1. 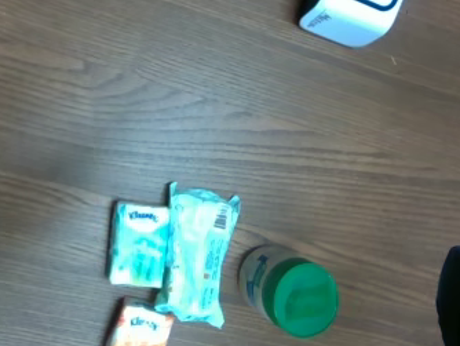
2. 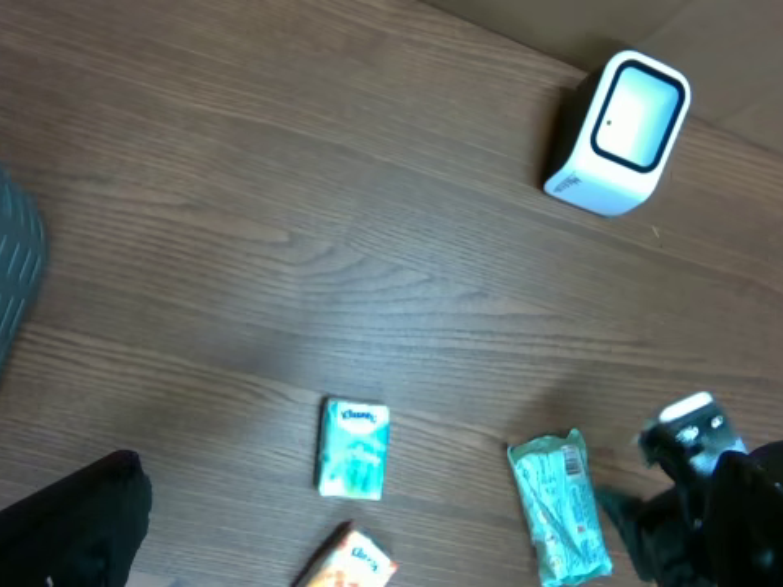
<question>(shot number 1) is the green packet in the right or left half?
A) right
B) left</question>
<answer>B</answer>
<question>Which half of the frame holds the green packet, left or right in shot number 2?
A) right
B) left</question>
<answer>A</answer>
